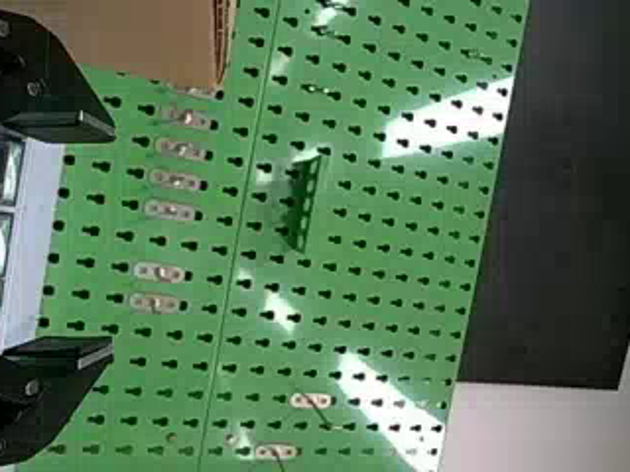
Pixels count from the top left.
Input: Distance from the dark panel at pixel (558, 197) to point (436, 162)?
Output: 0.34 m
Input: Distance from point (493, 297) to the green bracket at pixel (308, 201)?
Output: 0.54 m
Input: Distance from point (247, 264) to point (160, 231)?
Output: 0.15 m
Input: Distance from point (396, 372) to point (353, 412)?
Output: 0.11 m
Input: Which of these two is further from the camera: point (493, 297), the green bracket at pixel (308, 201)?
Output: point (493, 297)
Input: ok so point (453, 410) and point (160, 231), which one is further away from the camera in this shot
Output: point (453, 410)
